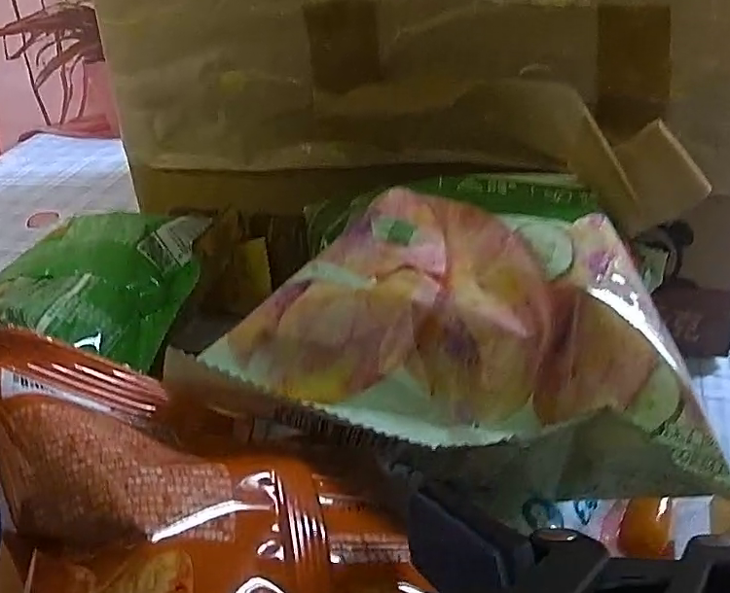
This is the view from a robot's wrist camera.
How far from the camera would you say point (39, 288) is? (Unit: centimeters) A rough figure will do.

26 centimeters.

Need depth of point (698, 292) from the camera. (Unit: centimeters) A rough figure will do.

29 centimeters.

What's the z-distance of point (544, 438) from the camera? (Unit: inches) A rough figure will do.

7 inches.

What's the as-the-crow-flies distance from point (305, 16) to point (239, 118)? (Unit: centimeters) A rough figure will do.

6 centimeters.

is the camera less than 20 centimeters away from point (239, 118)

No.

